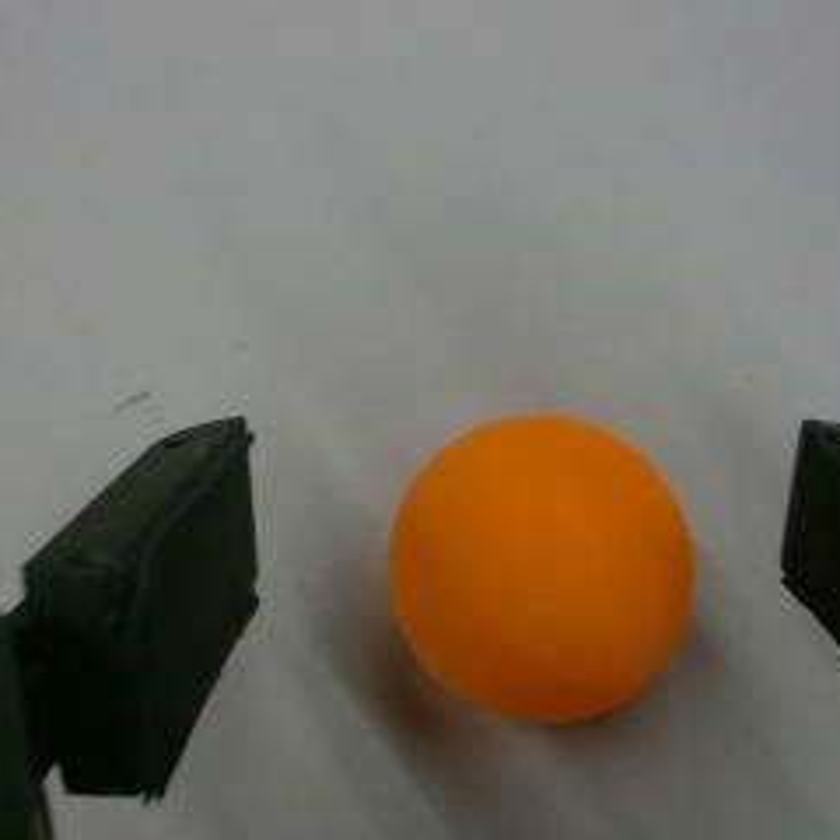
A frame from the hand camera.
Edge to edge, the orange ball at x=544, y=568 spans 0.04 m.
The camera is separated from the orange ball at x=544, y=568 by 0.09 m.
